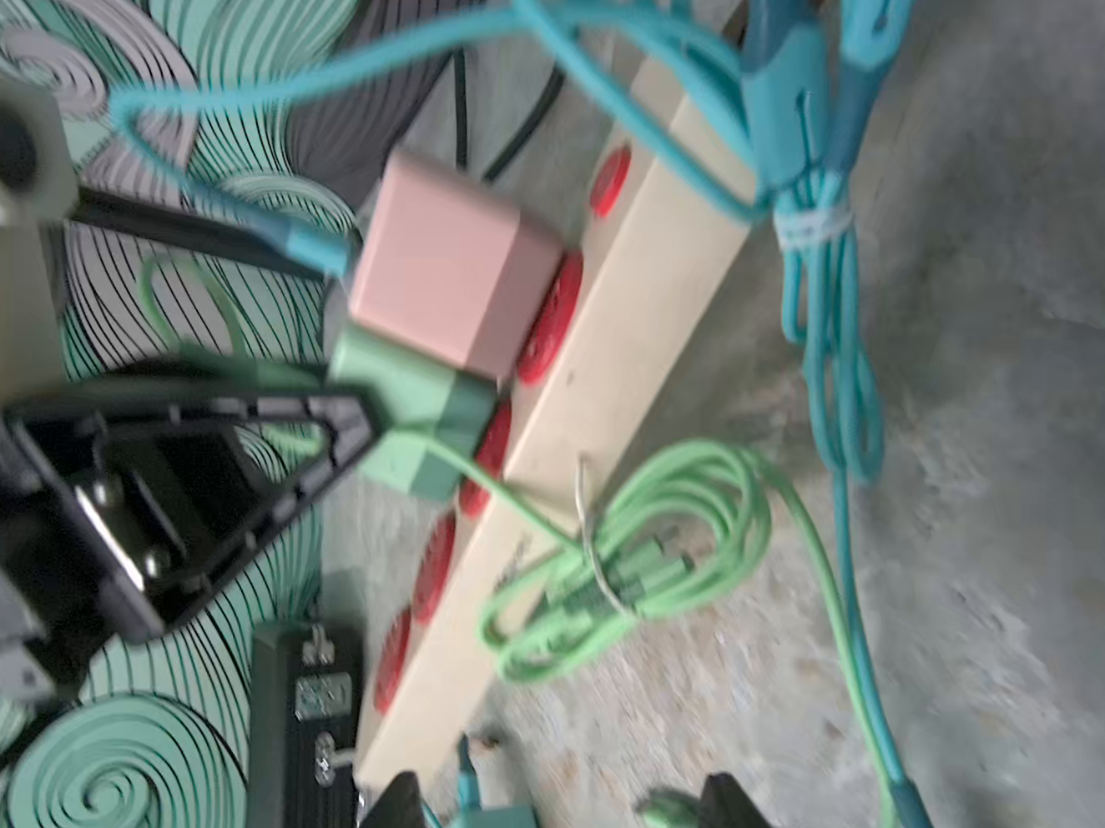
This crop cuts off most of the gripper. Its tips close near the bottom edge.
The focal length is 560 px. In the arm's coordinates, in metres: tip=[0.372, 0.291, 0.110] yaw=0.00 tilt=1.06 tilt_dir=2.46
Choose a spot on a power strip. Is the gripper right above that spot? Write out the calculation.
Power strip: at (658, 246)
Where the gripper would land: (863, 711)
Gap right in the image ≈ -0.005 m
Gap up in the image ≈ 0.106 m
Image right, in the arm's axes = (cos(yaw), sin(yaw)) = (cos(0.00), sin(0.00)) = (1.000, 0.000)
Image up, in the arm's axes = (-sin(yaw), cos(yaw)) = (0.000, 1.000)
Move = gap right × image right + gap up × image up = -0.005 × (1.000, 0.000) + 0.106 × (0.000, 1.000) = (-0.005, 0.106) m
New position = tip + move = (0.372, 0.291) + (-0.005, 0.106) = (0.367, 0.397) m
Distance to move = √((-0.005)² + 0.106²) = 0.106 m
Lined up (within 0.02 m)? 0.106 ≥ 0.02, so no
